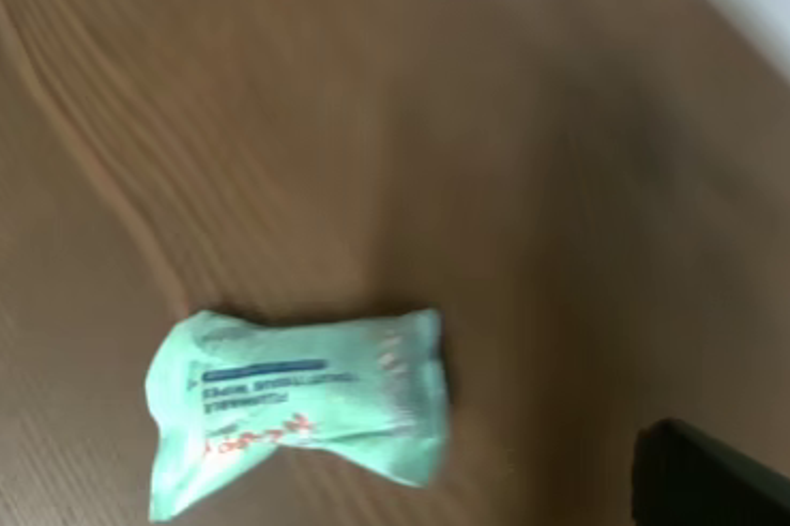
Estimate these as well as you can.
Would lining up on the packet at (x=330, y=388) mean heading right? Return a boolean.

true

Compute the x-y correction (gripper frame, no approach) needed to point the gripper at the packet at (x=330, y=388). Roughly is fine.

right: 1 centimetre / down: 11 centimetres

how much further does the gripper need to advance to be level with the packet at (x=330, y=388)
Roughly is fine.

14 centimetres

